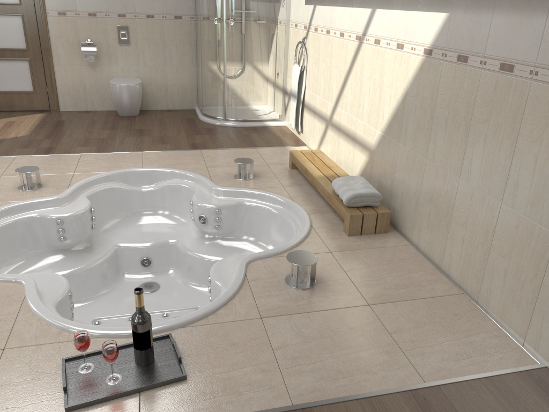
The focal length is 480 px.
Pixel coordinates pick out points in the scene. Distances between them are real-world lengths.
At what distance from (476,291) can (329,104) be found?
6.96 ft

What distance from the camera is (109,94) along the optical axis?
548 centimetres

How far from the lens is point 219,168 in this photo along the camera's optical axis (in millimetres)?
3816

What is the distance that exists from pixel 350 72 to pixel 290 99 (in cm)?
158

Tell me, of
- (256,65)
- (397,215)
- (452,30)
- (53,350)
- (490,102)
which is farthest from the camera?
(256,65)

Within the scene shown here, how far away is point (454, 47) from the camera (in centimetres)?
225

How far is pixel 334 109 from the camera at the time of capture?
12.4 feet

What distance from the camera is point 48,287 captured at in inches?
89.4

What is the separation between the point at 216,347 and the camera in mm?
1851

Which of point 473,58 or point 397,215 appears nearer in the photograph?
point 473,58

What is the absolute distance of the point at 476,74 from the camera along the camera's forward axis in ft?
6.94

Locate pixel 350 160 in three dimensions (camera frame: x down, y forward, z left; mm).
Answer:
(-341, 3539, -565)

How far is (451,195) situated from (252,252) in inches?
58.4

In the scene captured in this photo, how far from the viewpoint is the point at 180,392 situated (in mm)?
1634

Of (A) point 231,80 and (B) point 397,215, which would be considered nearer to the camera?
(B) point 397,215

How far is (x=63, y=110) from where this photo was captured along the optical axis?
5429 mm

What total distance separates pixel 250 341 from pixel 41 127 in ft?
12.7

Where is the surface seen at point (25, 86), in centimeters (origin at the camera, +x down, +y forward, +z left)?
(-132, 527, 276)

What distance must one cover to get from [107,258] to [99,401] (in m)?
1.81

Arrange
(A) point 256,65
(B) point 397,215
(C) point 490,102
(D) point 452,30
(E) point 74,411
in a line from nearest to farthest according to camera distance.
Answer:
(E) point 74,411 < (C) point 490,102 < (D) point 452,30 < (B) point 397,215 < (A) point 256,65

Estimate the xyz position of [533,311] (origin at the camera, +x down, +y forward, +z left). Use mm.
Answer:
(415, 1874, -1020)

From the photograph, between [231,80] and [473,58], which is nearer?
[473,58]

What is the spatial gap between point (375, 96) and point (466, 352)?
1762 millimetres
